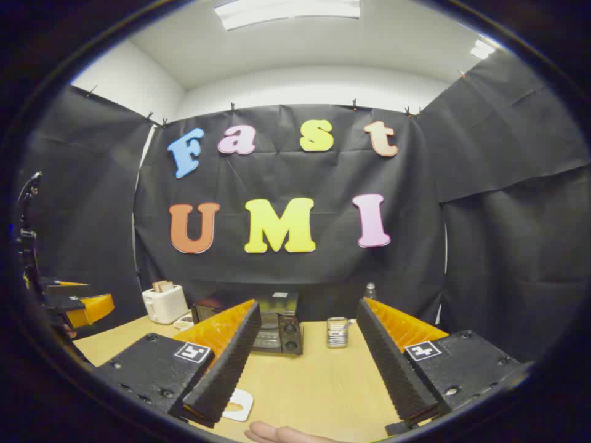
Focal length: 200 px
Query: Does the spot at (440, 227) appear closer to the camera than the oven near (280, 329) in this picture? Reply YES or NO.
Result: NO
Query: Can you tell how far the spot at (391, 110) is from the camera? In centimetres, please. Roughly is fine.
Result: 104cm
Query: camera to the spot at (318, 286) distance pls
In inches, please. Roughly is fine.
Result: 36in
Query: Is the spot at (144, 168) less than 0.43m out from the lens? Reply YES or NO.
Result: NO
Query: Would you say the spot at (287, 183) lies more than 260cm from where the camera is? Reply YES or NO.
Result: NO
